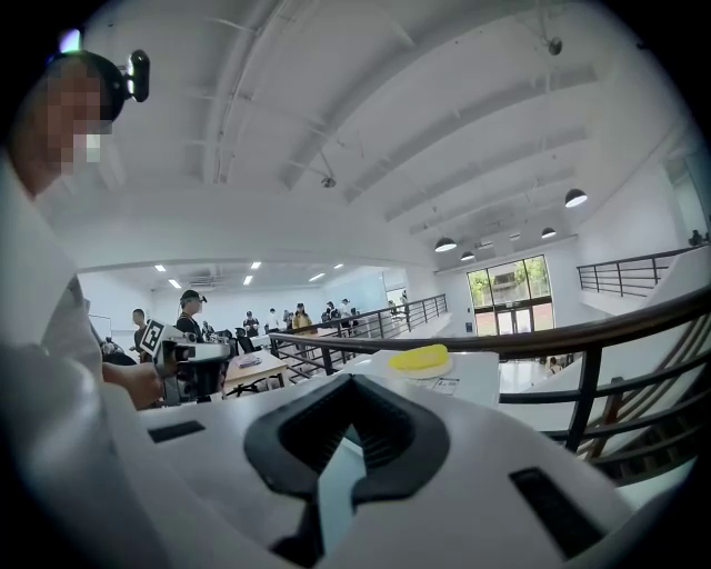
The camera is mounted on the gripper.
the point at <501, 227> vs the point at <266, 206> closest: the point at <266, 206>
the white plate camera depth: 0.39 meters
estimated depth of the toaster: not in view
the point at <484, 289> to the point at <366, 139> dist: 6.83 meters
